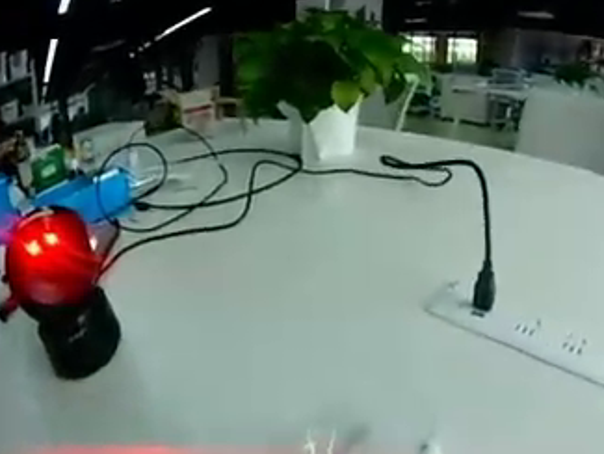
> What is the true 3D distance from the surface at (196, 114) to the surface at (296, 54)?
approx 0.704 m
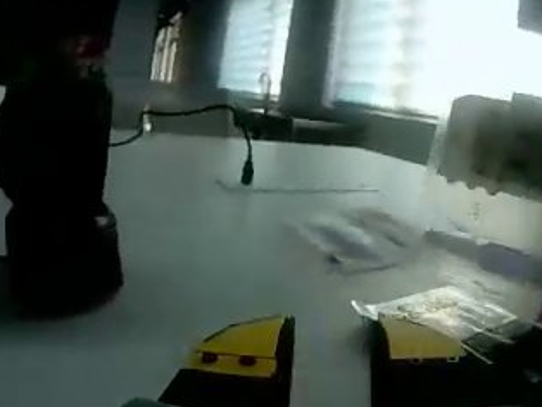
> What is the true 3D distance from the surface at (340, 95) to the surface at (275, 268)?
approx 2.201 m
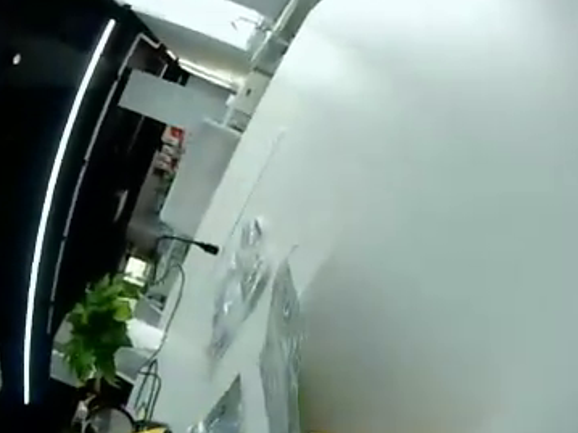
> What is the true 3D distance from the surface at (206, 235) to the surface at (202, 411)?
approx 0.575 m
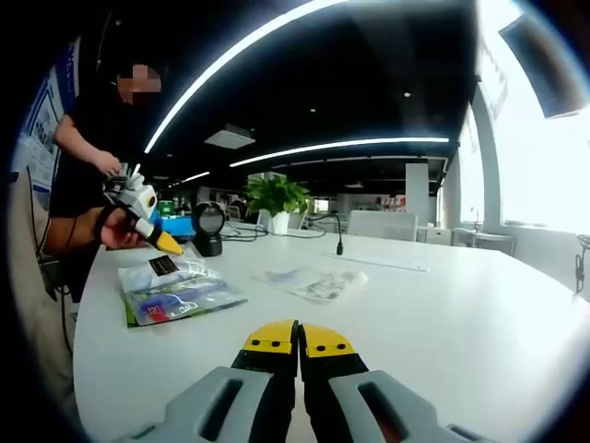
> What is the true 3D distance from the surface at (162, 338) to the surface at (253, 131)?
approx 4.399 m
